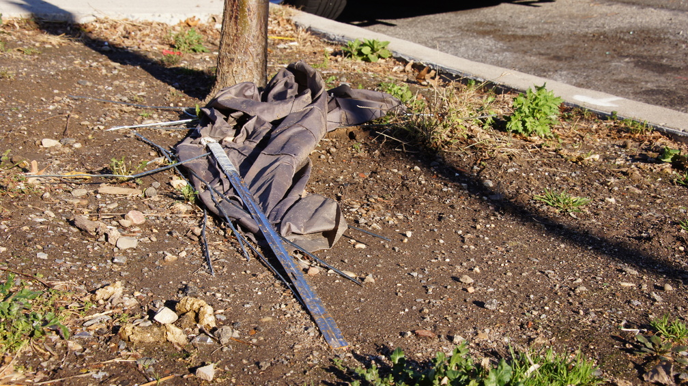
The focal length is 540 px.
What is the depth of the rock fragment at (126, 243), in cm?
269.3
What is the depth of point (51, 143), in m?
3.559
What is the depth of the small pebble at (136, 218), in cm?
287.3
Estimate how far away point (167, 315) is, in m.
2.197
